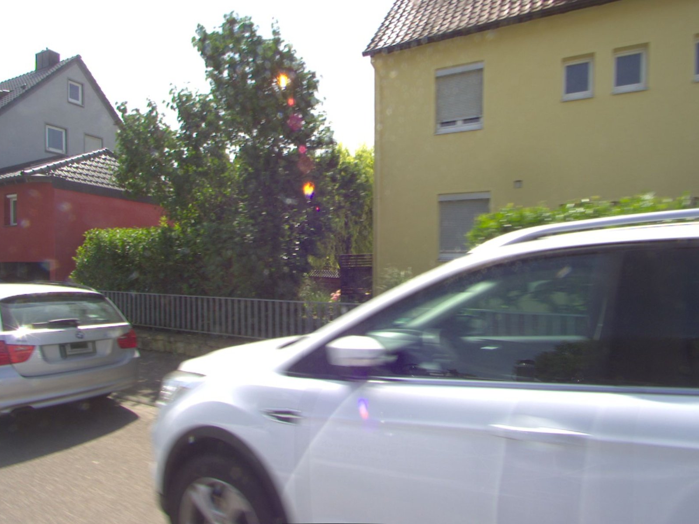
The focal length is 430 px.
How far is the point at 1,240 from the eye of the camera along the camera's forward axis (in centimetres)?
1622

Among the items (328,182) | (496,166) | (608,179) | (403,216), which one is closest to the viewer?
(328,182)

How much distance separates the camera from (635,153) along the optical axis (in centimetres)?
826

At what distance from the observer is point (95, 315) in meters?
4.49

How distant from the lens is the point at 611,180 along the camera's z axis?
27.6ft

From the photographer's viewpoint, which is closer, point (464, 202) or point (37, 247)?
point (464, 202)

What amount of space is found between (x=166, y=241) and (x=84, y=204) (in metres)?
10.1

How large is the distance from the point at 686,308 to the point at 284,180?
19.7ft

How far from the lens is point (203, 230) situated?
7.66 metres

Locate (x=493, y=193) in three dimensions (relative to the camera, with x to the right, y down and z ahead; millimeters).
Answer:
(3042, -1394, 9246)

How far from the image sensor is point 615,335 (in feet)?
8.14

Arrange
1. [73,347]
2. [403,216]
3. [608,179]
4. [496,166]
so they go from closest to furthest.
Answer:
1. [73,347]
2. [608,179]
3. [496,166]
4. [403,216]

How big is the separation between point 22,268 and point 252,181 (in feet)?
58.8

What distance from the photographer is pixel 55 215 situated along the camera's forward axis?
14.7 metres

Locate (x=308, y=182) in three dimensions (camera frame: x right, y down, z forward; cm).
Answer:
(-66, -122, 684)

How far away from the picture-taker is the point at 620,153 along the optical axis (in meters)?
8.36

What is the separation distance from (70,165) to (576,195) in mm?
17553

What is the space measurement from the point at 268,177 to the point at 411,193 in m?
4.10

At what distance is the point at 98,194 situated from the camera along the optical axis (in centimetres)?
1619

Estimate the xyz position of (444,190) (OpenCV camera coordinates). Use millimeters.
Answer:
(2092, -1527, 9653)

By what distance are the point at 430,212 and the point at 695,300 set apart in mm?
8578

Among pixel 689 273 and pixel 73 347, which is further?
pixel 73 347

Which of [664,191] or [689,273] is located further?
[664,191]
